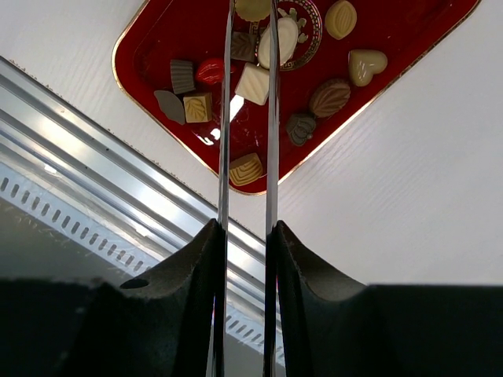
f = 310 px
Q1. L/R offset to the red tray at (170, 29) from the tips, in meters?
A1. 0.062 meters to the left

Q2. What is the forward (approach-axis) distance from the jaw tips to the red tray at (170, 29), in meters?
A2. 0.163 meters

